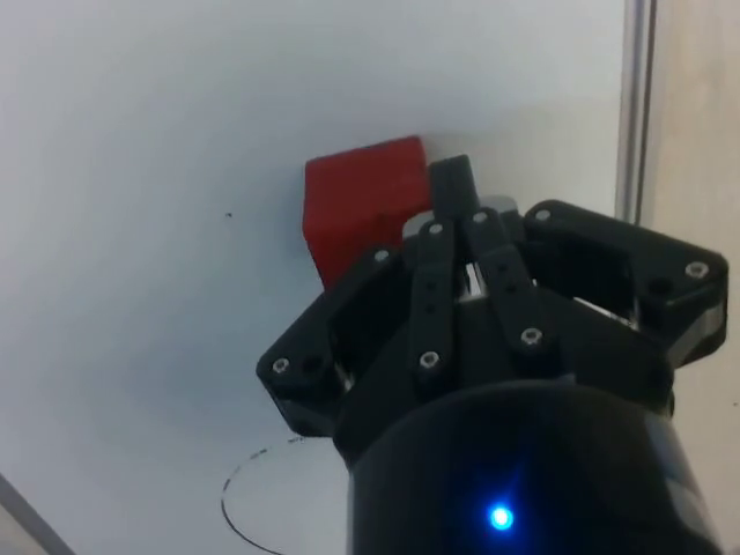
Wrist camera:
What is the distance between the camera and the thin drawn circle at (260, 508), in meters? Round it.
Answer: About 0.46 meters
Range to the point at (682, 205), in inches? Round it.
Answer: About 12 inches
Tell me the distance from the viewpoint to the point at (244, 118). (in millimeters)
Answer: About 278 millimeters
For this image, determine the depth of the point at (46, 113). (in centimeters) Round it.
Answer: About 28 centimeters
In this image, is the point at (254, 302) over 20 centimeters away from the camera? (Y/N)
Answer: Y
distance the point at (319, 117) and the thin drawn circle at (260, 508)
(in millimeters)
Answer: About 284 millimeters
